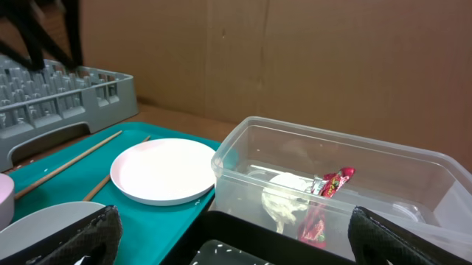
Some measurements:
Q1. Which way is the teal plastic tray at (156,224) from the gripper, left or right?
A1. left

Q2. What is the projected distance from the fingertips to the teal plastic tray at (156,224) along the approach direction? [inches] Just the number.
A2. 6.5

